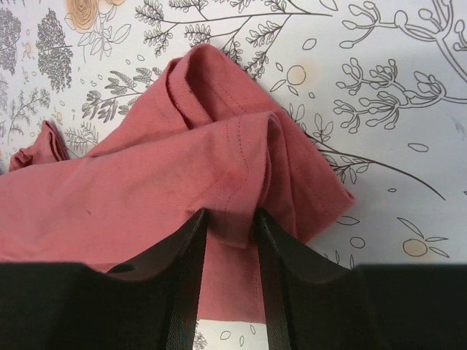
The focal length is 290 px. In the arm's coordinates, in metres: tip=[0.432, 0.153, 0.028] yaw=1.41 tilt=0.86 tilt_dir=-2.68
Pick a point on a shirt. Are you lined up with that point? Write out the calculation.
Shirt: pixel (232, 219)
Spot straight below the gripper: (231, 215)
Gap right in the image ~ 0.005 m
Gap up in the image ~ 0.001 m
Image right, in the arm's axes = (cos(yaw), sin(yaw)) = (cos(1.41), sin(1.41)) = (0.160, 0.987)
Image up, in the arm's axes = (-sin(yaw), cos(yaw)) = (-0.987, 0.160)
Move = gap right * image right + gap up * image up = 0.005 * (0.160, 0.987) + 0.001 * (-0.987, 0.160) = (0.000, 0.005) m
Target = tip + move = (0.432, 0.153) + (0.000, 0.005) = (0.432, 0.158) m
Length of the move = sqrt(0.000**2 + 0.005**2) = 0.005 m
Lined up (within 0.02 m)? 0.005 < 0.02, so yes
